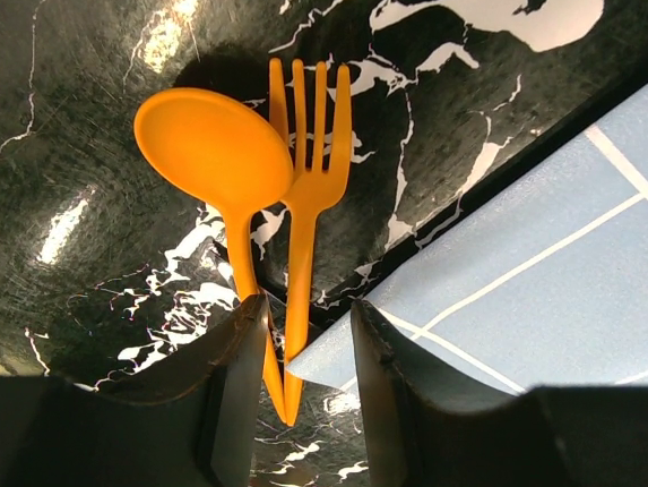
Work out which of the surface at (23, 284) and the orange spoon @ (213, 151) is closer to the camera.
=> The orange spoon @ (213, 151).
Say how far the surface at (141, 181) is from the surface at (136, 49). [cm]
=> 4.1 centimetres.
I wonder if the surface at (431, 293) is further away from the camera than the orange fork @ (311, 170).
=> Yes.
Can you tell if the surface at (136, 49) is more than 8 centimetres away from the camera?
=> Yes.
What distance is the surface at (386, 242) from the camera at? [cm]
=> 14.3 centimetres.
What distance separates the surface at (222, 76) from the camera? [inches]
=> 4.4 inches.
